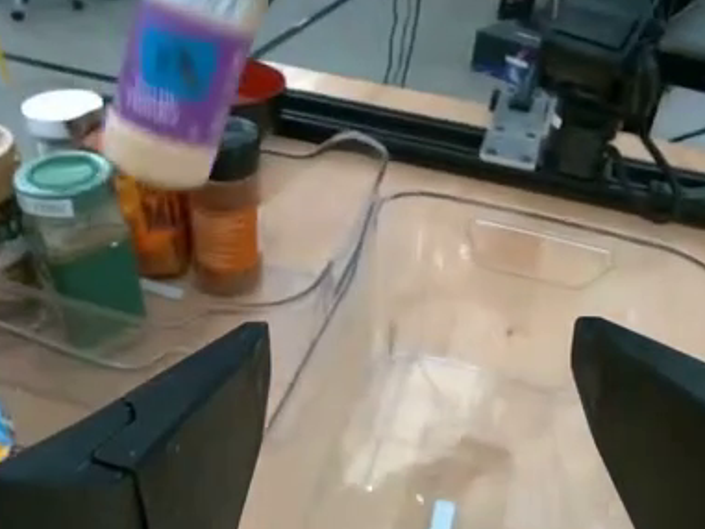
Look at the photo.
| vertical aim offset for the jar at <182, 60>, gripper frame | Up 41 millimeters |
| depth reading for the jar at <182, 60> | 215 millimeters |
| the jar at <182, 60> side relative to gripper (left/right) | Left |
